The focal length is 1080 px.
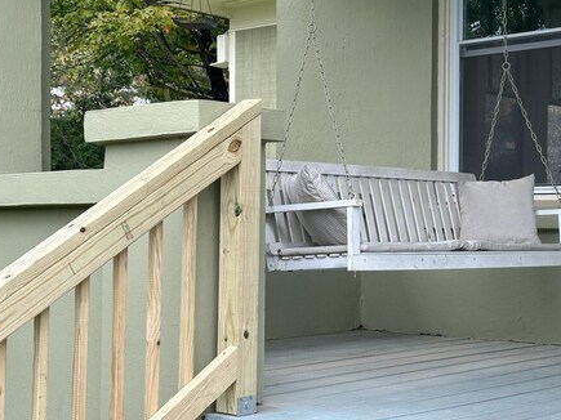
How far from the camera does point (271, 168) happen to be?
5.28 m

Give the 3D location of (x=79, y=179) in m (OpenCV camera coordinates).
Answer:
(-0.77, -0.12, 4.13)

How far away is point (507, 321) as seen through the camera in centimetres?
598

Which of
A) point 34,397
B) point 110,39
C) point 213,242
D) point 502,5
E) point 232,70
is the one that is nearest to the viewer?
point 34,397

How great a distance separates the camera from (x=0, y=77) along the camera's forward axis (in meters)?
4.62

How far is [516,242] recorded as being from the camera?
214 inches

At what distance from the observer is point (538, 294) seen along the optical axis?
587cm

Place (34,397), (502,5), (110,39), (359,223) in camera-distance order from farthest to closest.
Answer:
1. (110,39)
2. (502,5)
3. (359,223)
4. (34,397)

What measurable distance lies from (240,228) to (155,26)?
9084mm

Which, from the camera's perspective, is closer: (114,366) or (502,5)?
(114,366)

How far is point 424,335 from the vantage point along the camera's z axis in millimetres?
6311

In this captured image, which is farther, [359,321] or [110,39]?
[110,39]

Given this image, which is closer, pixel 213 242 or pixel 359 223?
pixel 213 242

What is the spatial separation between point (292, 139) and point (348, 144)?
0.38 m

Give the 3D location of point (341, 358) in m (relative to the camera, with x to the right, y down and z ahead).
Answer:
(0.29, 0.72, 5.22)

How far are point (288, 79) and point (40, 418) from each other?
14.3 ft

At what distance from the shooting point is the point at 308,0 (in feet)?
22.6

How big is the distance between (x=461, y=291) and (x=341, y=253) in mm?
1766

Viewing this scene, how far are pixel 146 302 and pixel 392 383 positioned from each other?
118 centimetres

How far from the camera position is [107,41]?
1246 centimetres

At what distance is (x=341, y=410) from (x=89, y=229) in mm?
1201

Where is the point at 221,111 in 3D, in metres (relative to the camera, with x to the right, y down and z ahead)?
(-0.20, -0.33, 3.67)

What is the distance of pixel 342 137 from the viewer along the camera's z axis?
6.71 m
